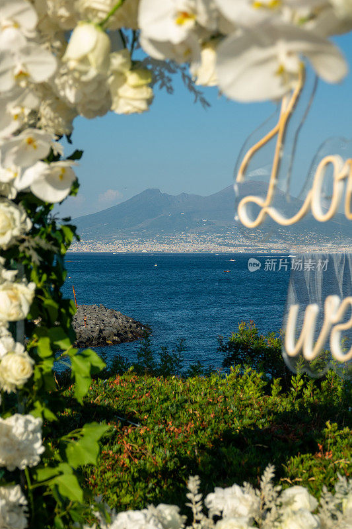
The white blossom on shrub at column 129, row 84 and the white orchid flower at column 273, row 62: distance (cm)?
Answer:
17.6 cm
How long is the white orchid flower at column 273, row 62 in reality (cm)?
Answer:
9.9 cm
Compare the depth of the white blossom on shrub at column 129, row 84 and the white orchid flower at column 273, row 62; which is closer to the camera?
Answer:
the white orchid flower
